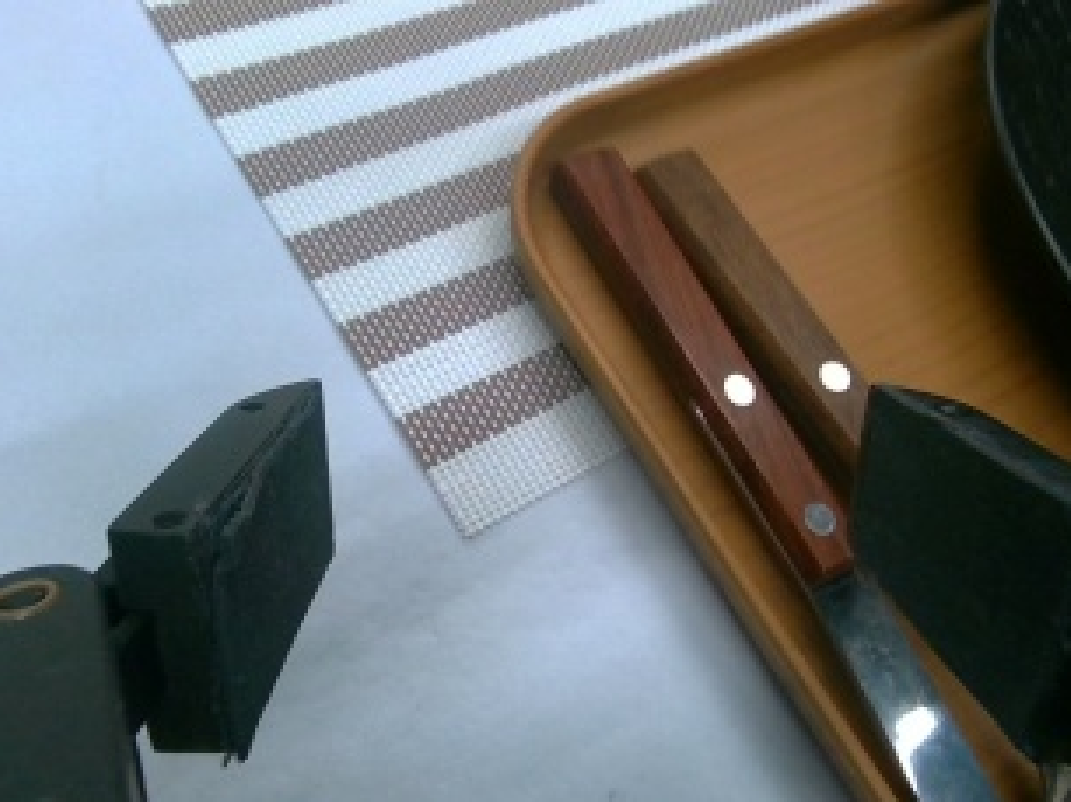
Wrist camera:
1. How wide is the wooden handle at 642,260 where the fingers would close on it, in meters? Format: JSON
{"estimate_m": 0.014}
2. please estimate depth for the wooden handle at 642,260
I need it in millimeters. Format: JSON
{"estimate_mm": 153}
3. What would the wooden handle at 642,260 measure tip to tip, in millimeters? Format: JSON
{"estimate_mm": 97}
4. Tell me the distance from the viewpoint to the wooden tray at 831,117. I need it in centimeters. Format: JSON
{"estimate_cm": 19.2}
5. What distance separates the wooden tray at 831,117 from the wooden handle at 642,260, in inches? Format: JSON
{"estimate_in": 3.2}
